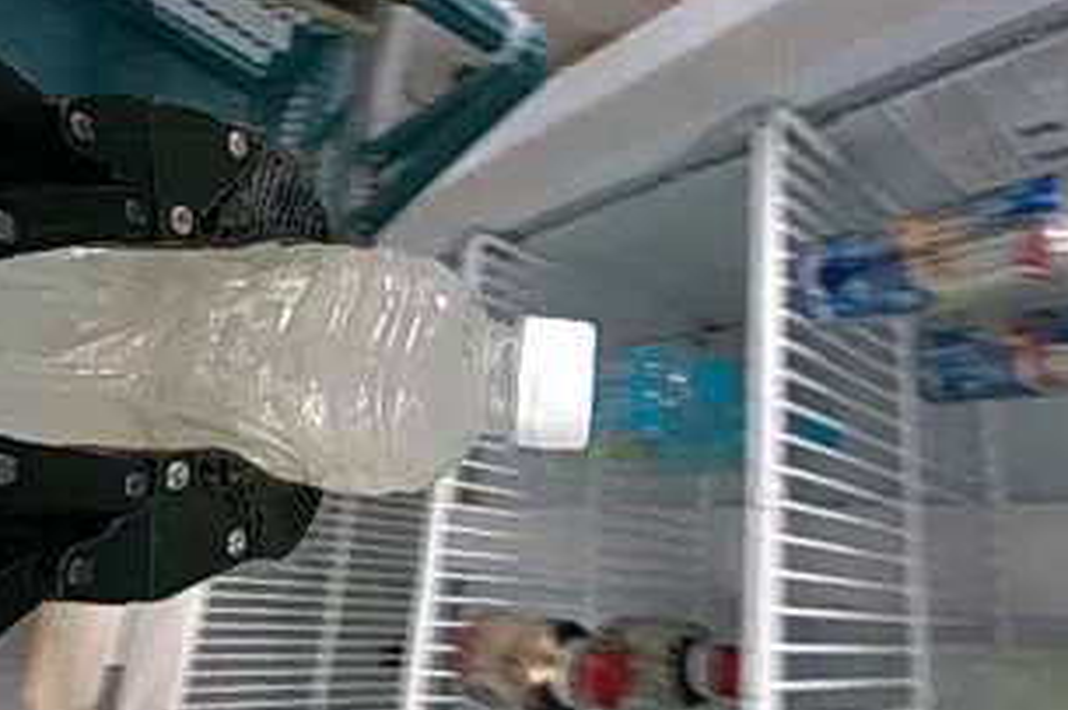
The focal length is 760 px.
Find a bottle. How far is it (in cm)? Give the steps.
Location: (309, 355)
Edges: (267, 246), (267, 470)
Apparent size = 470 - 246 = 224 px
Actual size ≈ 4.4 cm
Depth = focal length × actual size / apparent size = 760 × 4.4 / 224 = 14.9 cm
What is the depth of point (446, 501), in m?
0.568
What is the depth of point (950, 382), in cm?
49.3
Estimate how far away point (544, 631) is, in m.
0.511
